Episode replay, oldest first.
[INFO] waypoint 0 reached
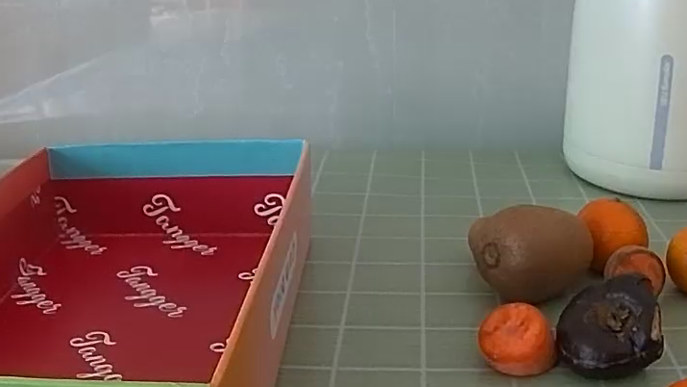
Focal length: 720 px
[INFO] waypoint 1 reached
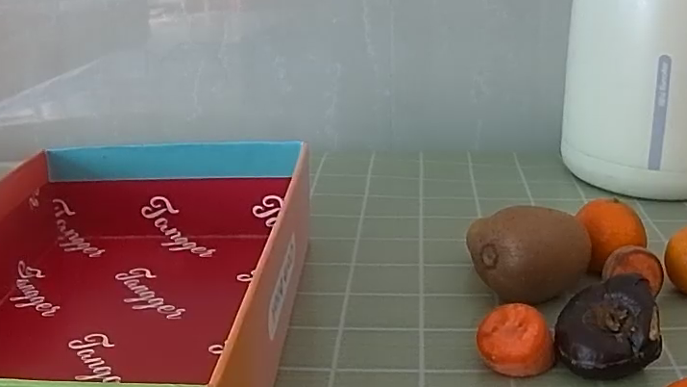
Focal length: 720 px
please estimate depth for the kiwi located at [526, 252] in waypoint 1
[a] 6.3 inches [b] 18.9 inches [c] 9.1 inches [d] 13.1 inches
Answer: [d] 13.1 inches
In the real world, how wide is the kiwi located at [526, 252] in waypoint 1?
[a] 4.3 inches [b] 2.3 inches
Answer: [b] 2.3 inches
